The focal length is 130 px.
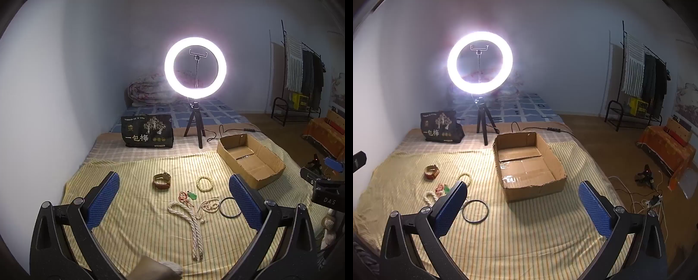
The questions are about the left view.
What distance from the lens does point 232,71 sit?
162.5cm

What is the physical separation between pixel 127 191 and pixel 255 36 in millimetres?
2430

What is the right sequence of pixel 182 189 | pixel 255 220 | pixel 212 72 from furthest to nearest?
pixel 212 72 > pixel 182 189 > pixel 255 220

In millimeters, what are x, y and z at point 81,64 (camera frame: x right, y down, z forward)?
(-449, -352, 466)

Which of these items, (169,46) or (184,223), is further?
(169,46)

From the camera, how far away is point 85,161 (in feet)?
1.63

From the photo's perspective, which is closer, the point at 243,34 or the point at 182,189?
the point at 182,189

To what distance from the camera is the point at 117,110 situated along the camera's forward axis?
3.361 ft

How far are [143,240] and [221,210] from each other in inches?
8.60

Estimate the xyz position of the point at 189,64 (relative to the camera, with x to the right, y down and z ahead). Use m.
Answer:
(0.210, -0.936, 1.552)

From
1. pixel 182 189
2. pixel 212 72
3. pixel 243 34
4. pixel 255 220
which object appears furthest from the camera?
pixel 243 34

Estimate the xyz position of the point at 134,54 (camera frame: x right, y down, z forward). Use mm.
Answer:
(-465, -1000, 1368)

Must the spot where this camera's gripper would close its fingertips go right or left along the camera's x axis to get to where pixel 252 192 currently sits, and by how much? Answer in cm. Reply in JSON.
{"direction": "right", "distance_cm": 5.6}

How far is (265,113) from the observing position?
1939 mm

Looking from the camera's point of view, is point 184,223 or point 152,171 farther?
point 152,171

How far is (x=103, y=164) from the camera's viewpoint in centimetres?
48.9

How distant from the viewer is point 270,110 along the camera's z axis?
6.329 feet

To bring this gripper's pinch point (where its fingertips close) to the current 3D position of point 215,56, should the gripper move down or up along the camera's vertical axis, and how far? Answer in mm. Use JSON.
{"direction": "up", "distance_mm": 363}

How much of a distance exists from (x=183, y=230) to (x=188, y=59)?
5.793ft

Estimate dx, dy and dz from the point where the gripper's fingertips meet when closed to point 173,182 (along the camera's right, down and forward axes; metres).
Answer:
(0.004, 0.116, 0.284)

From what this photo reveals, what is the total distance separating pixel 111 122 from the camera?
887mm

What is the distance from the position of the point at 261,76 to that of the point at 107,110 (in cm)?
221.5

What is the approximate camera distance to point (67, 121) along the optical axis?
41.0 centimetres

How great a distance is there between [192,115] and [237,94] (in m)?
1.59

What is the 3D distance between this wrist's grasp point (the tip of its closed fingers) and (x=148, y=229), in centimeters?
25.1

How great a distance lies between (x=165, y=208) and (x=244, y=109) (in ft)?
6.86

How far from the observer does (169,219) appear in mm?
297
